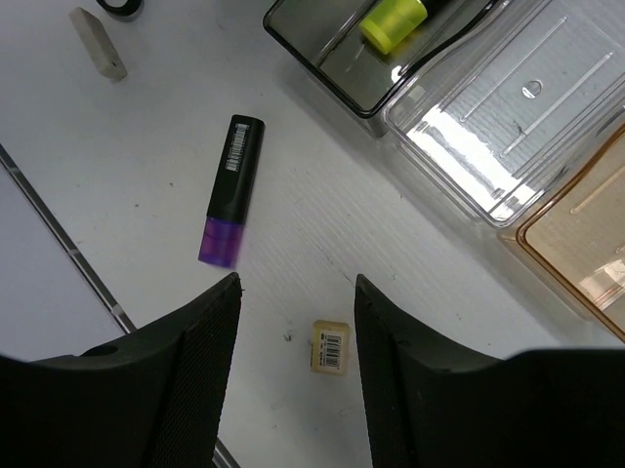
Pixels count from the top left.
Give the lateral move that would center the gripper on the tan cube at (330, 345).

About 0.018 metres right.

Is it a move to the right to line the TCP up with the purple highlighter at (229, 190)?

no

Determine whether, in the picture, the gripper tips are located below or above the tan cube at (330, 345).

The gripper tips appear above the tan cube at (330, 345) in the picture.

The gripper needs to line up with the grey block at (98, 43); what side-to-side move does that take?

Close to 0.155 metres left.

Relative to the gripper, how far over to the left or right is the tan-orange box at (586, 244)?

That's 0.163 metres right.

